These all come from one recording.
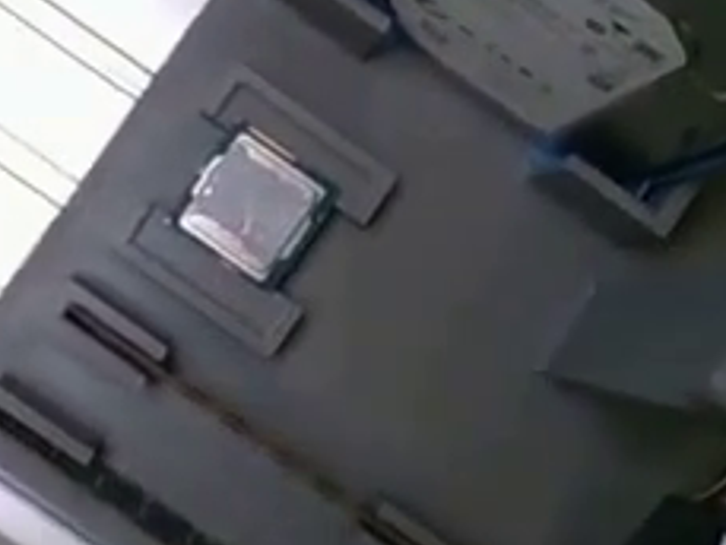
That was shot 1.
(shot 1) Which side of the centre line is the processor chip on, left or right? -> Left
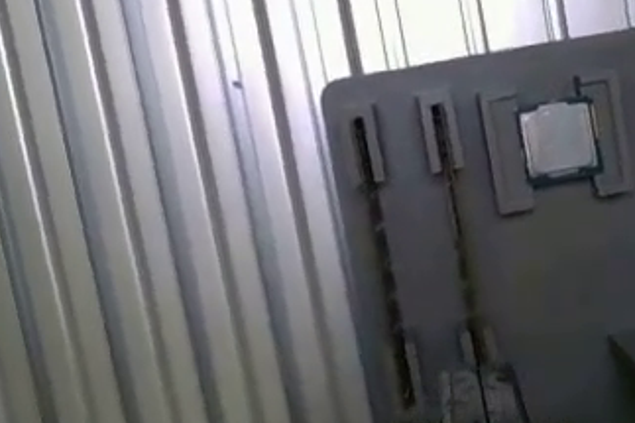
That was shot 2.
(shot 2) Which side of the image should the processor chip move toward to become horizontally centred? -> Left
